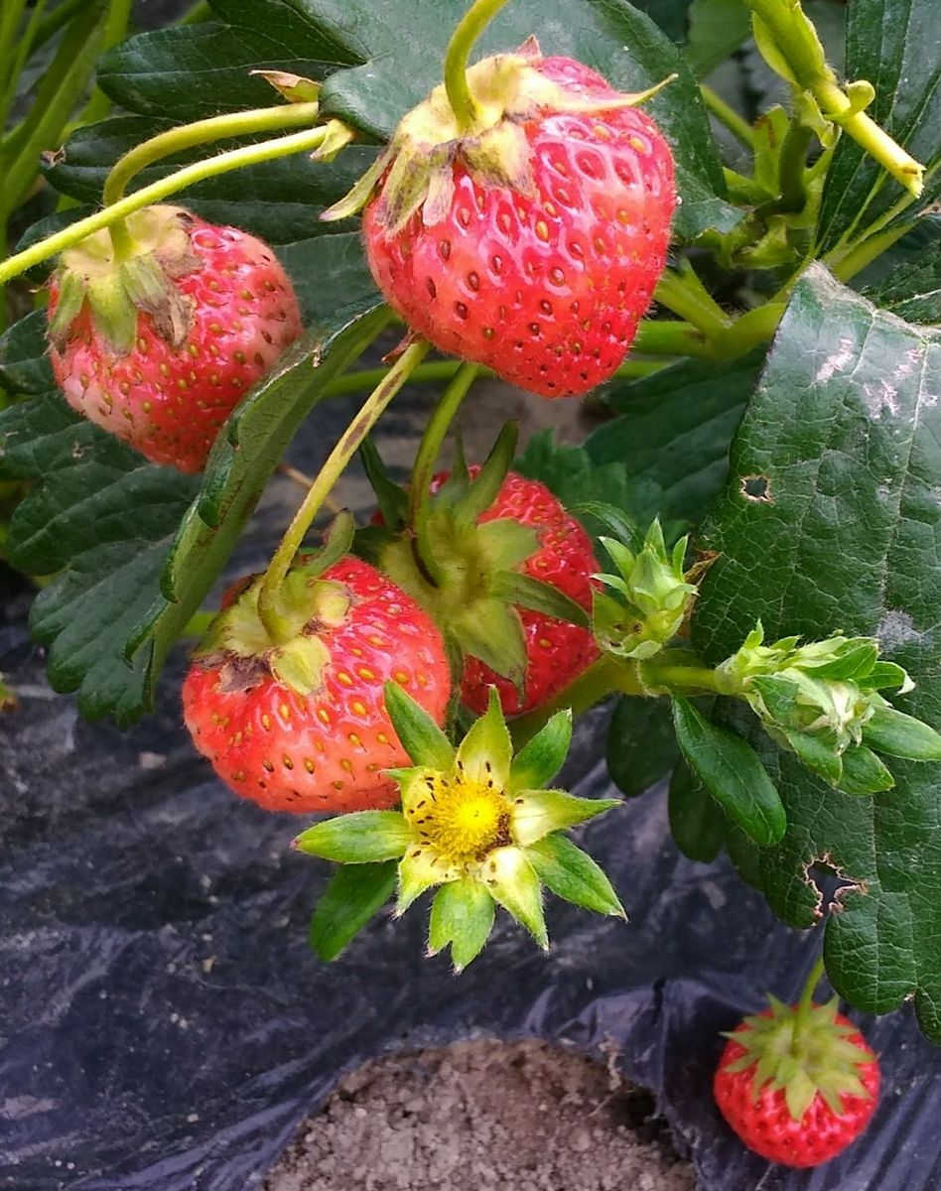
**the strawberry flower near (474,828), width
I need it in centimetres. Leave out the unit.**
3.3

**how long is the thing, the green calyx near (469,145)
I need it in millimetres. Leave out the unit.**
36

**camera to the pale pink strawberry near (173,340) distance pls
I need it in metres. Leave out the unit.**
0.200

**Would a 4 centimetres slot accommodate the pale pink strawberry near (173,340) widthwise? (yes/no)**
Yes.

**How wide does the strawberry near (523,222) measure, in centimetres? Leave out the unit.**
3.4

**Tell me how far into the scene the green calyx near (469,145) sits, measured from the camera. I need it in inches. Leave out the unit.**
6.9

